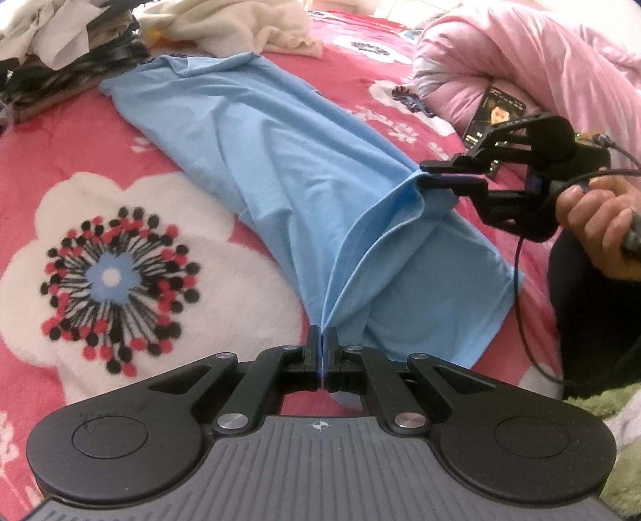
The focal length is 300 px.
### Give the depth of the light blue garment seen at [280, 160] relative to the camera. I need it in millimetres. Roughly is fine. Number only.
249

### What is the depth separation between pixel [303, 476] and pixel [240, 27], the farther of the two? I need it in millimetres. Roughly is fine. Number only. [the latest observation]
336

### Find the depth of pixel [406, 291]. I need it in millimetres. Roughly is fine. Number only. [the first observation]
219

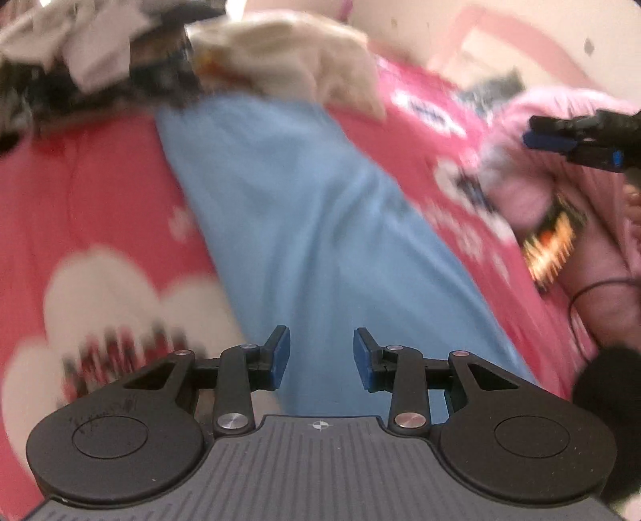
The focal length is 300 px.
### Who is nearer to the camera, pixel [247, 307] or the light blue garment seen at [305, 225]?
pixel [247, 307]

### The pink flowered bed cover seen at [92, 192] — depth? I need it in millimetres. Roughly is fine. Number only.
207

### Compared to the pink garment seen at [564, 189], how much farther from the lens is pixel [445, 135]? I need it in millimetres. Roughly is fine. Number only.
270

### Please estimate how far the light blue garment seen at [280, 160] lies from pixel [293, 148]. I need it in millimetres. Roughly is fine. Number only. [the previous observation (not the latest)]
23

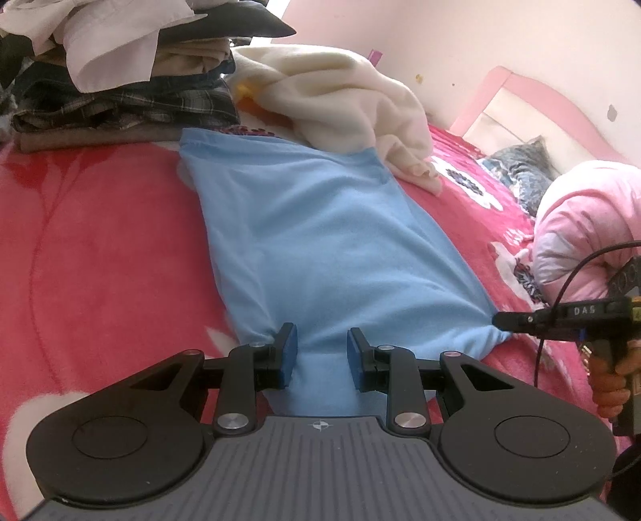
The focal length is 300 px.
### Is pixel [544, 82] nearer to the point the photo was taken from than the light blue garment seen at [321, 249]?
No

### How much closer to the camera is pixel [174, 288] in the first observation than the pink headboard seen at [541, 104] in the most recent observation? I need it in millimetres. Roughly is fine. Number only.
814

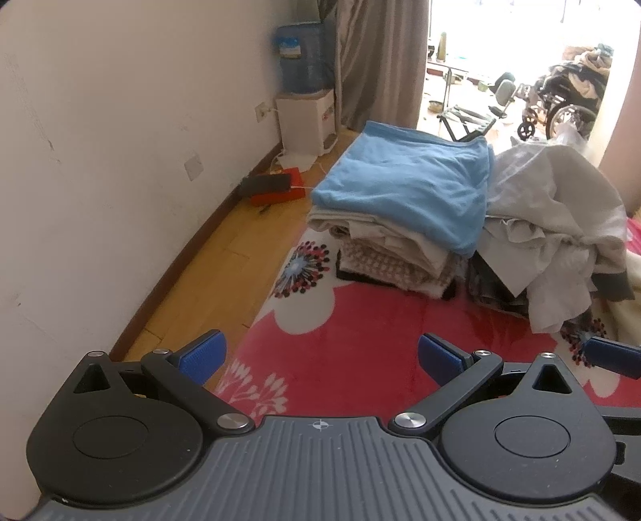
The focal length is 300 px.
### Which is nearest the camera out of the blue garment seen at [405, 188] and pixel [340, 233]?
blue garment seen at [405, 188]

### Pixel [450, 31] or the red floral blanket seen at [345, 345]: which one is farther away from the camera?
pixel [450, 31]

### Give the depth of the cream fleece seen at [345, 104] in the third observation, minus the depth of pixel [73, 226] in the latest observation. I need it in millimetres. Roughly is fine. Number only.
-282

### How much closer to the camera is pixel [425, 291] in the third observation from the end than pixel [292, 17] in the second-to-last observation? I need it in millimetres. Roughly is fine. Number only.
984

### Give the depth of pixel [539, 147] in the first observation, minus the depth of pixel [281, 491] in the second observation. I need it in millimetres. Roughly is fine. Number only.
148

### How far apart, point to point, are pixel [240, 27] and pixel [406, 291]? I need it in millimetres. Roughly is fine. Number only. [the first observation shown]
501

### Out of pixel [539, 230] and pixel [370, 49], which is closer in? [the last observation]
pixel [539, 230]

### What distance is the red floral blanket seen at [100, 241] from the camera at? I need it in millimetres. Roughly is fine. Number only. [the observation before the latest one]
144

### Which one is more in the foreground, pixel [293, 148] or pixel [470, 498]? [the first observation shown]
pixel [470, 498]

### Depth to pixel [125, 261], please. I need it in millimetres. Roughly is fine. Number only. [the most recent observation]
877

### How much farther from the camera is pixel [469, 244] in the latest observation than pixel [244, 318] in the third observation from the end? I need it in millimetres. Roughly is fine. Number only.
167

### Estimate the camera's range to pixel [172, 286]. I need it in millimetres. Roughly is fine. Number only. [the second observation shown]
188

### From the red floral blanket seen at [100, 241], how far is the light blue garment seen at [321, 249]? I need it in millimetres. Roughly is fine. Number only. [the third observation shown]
149

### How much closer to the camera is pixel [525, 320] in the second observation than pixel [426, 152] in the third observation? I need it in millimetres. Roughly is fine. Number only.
176

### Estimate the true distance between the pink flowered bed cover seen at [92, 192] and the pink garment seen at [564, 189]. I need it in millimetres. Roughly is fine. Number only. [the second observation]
636

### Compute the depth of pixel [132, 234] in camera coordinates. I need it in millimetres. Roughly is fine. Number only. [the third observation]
160

